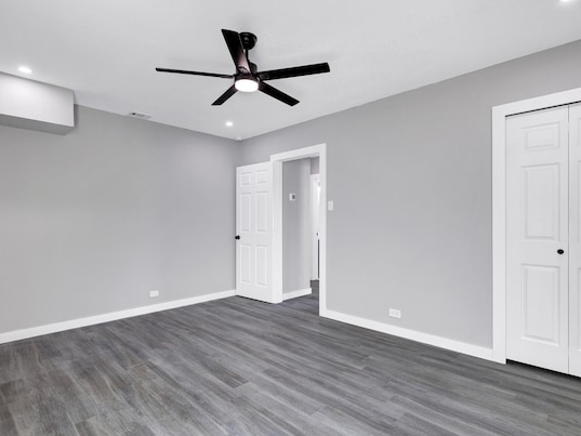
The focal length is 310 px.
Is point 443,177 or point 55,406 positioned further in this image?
point 443,177

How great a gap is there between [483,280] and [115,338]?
4.02 metres

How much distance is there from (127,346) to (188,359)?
0.84 metres

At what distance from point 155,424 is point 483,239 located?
318 cm

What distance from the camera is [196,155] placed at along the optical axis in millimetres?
5145

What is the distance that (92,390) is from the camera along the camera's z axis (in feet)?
7.99

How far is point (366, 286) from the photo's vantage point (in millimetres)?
3902

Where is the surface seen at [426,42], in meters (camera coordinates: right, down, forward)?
(1.15, -1.48, 2.64)

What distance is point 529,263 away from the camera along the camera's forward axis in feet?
9.36

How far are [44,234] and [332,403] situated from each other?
375cm

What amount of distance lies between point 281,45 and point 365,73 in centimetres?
97

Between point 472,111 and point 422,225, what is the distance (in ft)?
4.07

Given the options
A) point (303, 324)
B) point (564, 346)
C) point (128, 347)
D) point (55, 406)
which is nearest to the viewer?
point (55, 406)

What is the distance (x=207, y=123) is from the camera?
474 cm

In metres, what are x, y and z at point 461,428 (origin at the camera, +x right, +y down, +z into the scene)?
(1.09, 1.35, 1.98)

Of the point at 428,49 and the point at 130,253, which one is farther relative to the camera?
the point at 130,253

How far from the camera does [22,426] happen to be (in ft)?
6.55

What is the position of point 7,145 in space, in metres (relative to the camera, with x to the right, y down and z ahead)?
(-3.20, -0.82, 3.46)

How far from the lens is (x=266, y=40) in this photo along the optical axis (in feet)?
8.48

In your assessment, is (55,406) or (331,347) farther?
(331,347)

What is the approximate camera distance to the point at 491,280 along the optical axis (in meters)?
2.99

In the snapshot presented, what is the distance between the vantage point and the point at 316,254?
23.6 ft

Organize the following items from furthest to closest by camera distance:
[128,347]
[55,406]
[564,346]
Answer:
[128,347], [564,346], [55,406]
